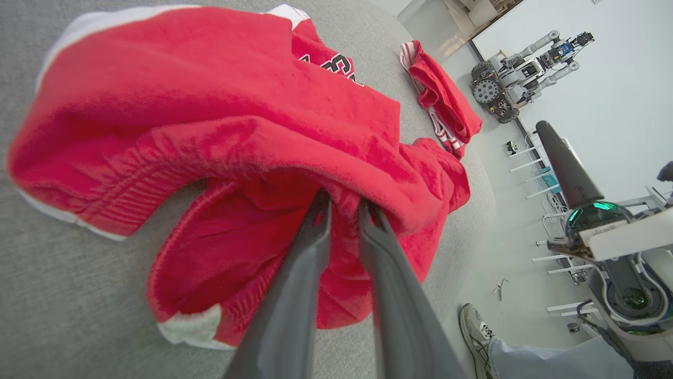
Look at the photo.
The shoe near (475, 336) or the spot at (226, 156), farther from camera?
Answer: shoe near (475, 336)
please estimate depth for the spot at (111, 275)
Measure in centimetres.
Answer: 9.8
Say the depth of the spot at (543, 363). Measure in centimetres.
Answer: 62.5
How far is the spot at (169, 140) from where the picture was taken in centimetres?
Answer: 8.7
Length of the straight line joining the spot at (111, 275) and the shoe near (475, 336) in centimetres?
Answer: 104.3
Which one is deeper in the image, the spot at (537, 47) or the spot at (208, 297)?
Answer: spot at (537, 47)
Depth estimate for the spot at (360, 291), please. Measure in centimetres.
Answer: 11.9
distance from the spot at (208, 297) to the spot at (226, 156) in centimetres?
Answer: 6.6
